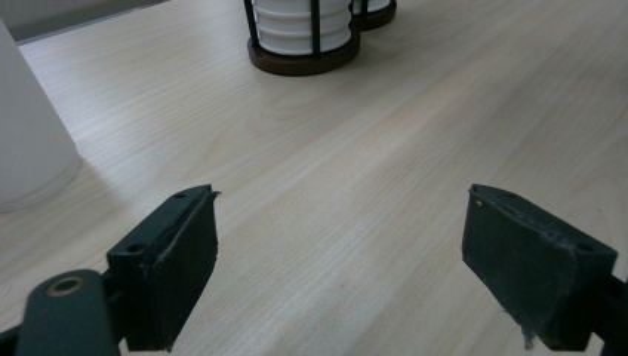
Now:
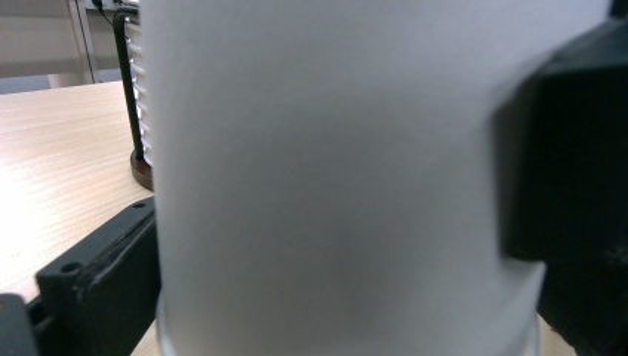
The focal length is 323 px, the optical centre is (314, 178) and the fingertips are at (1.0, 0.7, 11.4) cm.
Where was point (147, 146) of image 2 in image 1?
[262, 30]
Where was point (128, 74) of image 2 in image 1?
out of view
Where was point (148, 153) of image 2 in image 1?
[264, 38]
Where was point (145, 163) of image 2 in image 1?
[262, 49]
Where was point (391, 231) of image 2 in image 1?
out of view
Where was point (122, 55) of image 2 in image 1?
out of view
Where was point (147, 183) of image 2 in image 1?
[267, 65]
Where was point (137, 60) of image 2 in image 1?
out of view
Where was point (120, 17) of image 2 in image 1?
out of view
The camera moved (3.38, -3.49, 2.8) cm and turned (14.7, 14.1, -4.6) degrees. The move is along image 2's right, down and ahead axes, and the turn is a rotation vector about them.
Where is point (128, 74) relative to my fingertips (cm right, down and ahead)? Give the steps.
In image 1: out of view, so can't triangulate
Depth by eye ≈ 23.1 cm
Right of the camera ≈ -13.5 cm
Down from the camera ≈ -7.5 cm
From the fingertips = (right, down, depth) − fingertips = (-13.5, -7.5, 23.1) − (1.0, 0.7, 11.4) = (-14.5, -8.2, 11.7) cm
Would closing now pinch that exact spot? no
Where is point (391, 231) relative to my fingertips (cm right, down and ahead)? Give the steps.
In image 1: out of view, so can't triangulate
Depth by eye ≈ 5.8 cm
Right of the camera = (x − centre x) × depth / focal length = (391 − 314) × 5.8 / 323 = 1.4 cm
Down from the camera = (y − centre y) × depth / focal length = (231 − 178) × 5.8 / 323 = 1.0 cm
From the fingertips = (right, down, depth) − fingertips = (1.4, 1.0, 5.8) − (1.0, 0.7, 11.4) = (0.4, 0.3, -5.6) cm
Would closing now pinch that exact spot? no
